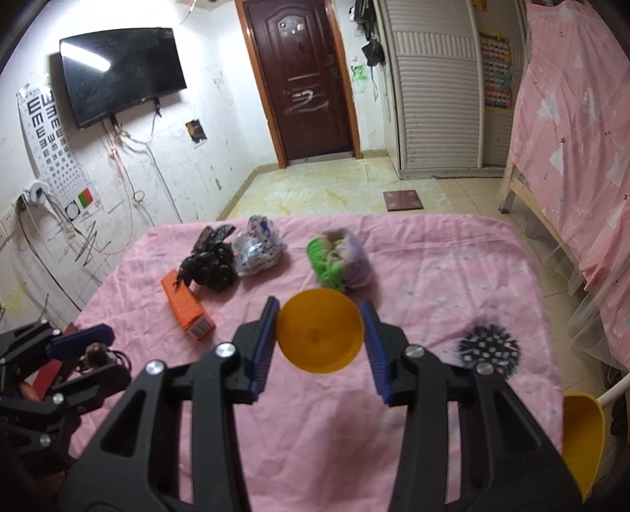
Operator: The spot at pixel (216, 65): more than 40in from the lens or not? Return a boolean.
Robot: true
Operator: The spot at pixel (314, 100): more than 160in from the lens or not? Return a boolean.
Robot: false
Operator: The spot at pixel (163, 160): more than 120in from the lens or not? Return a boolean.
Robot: false
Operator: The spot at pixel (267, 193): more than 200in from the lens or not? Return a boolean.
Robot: false
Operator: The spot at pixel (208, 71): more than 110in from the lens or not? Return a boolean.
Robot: false
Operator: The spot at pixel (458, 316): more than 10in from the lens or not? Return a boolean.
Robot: false
